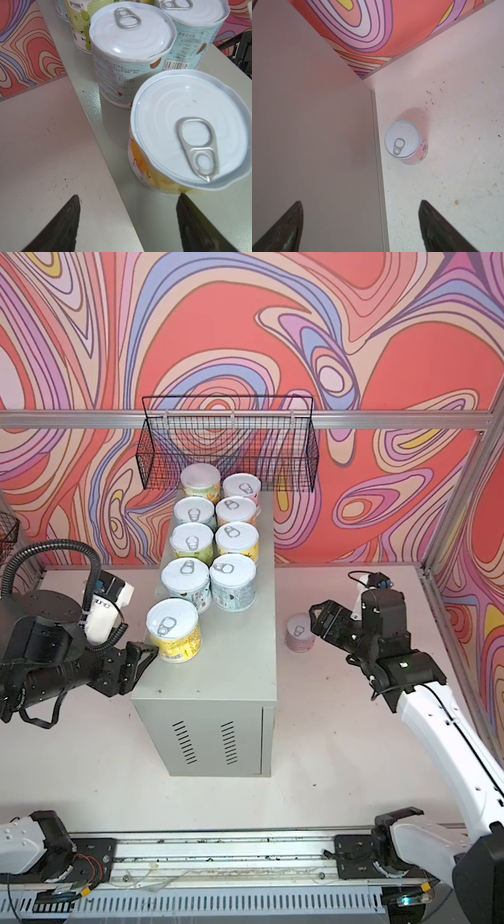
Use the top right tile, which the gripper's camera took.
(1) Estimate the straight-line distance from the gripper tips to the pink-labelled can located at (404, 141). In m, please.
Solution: around 0.217 m
